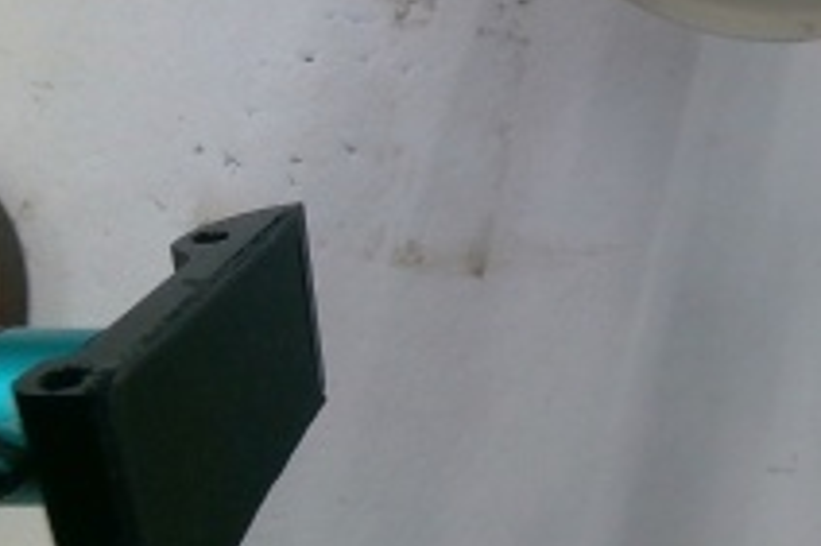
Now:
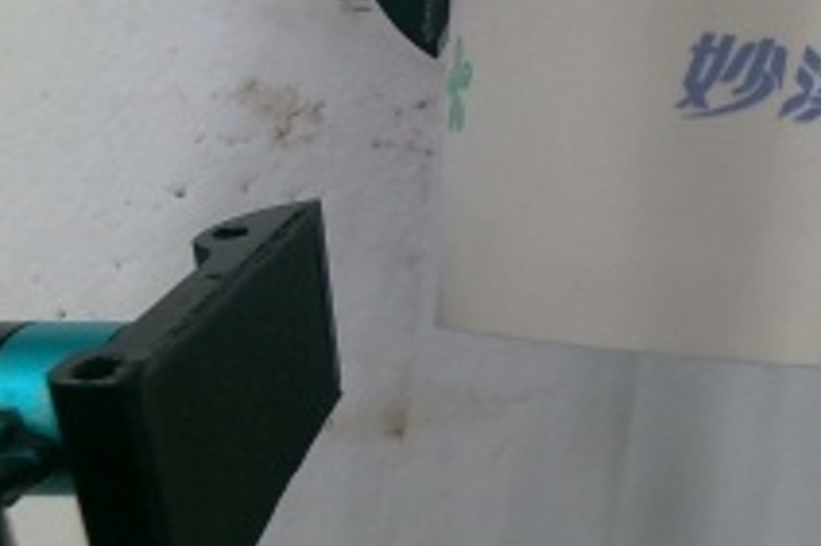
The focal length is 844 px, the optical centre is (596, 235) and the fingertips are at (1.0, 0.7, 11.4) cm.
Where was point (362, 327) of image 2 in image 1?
[454, 181]
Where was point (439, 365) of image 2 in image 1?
[520, 218]
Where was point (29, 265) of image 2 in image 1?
[176, 106]
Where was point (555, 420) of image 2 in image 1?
[617, 274]
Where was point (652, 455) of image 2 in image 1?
[699, 311]
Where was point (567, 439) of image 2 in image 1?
[625, 291]
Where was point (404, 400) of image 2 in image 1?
[486, 245]
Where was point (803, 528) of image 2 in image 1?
out of view
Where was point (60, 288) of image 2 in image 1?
[200, 127]
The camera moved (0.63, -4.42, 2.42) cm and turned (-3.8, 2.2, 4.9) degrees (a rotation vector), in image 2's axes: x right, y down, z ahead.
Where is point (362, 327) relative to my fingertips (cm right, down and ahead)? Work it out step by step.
Same point in image 1: (454, 181)
Lens distortion: small
Corrected for the turn = (454, 181) rotated by (3.8, -2.2, -4.9) degrees = (413, 138)
Disparity in y = 138 - 327 = -189 px
Pixels from centre = 138 - 235 = -97 px
Depth = (focal length * move down - pixels from centre * move ahead) / disparity = (844 * (-4.42) - (-97) * 2.42) / (-189) = (-3730.48 - (-234.74)) / (-189) = -3495.74 / (-189) = 18.5 cm
Right of the camera = (x - centre x) * depth / focal length = (362 - 596) * 18.5 / 844 = -5.1 cm
Down from the camera = (y - centre y) * depth / focal length = (327 - 235) * 18.5 / 844 = 2.0 cm
From the fingertips = (right, down, depth) - fingertips = (-5.1, 2.0, 18.5) - (1.0, 0.7, 11.4) = (-6.1, 1.3, 7.1) cm
Between the fingers? no
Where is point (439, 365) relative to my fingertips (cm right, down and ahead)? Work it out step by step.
Same point in image 1: (520, 218)
Lens distortion: small
Corrected for the turn = (520, 218) rotated by (3.8, -2.2, -4.9) degrees = (483, 170)
Disparity in y = 170 - 365 = -195 px
Pixels from centre = 170 - 235 = -65 px
Depth = (focal length * move down - pixels from centre * move ahead) / disparity = (844 * (-4.42) - (-65) * 2.42) / (-195) = (-3730.48 - (-157.3)) / (-195) = -3573.18 / (-195) = 18.3 cm
Right of the camera = (x - centre x) * depth / focal length = (439 - 596) * 18.3 / 844 = -3.4 cm
Down from the camera = (y - centre y) * depth / focal length = (365 - 235) * 18.3 / 844 = 2.8 cm
From the fingertips = (right, down, depth) - fingertips = (-3.4, 2.8, 18.3) - (1.0, 0.7, 11.4) = (-4.4, 2.1, 6.9) cm
Between the fingers? no
